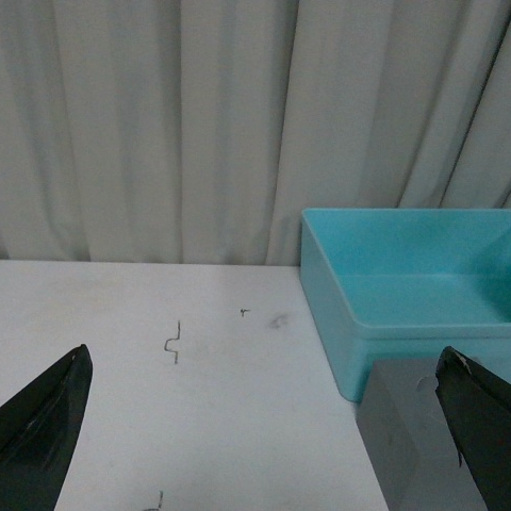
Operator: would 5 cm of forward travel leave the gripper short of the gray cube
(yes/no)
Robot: yes
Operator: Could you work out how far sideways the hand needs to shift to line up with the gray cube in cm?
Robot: 12.2 cm right
